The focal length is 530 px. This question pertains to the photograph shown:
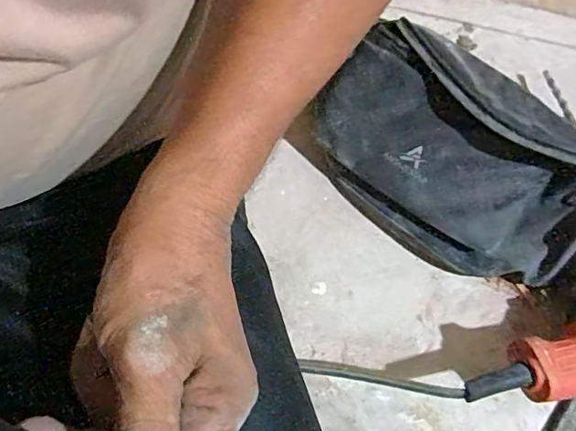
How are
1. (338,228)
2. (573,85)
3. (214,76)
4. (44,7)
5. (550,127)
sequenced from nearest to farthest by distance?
(44,7) → (214,76) → (550,127) → (338,228) → (573,85)

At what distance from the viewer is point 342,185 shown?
1.665 feet

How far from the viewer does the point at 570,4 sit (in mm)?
600

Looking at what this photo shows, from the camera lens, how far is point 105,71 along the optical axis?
0.26 meters

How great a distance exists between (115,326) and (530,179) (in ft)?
1.21

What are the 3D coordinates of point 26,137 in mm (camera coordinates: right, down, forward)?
(-132, -39, 258)

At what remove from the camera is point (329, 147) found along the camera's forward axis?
1.618 ft

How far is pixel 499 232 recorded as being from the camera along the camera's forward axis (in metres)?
0.46

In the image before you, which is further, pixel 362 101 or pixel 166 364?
pixel 362 101

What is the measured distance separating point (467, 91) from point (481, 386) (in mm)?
228

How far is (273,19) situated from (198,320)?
144 mm

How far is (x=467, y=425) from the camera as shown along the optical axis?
0.43 meters

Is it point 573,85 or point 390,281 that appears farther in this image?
point 573,85

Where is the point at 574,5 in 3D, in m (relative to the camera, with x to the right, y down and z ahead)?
(0.299, -0.219, 0.600)

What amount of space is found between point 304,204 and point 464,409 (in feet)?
0.72

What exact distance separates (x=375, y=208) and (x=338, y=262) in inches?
2.37

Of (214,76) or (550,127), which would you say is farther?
(550,127)

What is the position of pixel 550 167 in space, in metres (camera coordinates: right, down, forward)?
(0.208, -0.037, 0.447)

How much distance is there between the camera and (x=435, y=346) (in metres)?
0.46

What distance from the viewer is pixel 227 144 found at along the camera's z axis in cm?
23.6

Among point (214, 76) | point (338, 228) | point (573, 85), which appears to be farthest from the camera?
point (573, 85)

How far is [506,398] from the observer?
1.456 feet

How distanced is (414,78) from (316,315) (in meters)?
0.21
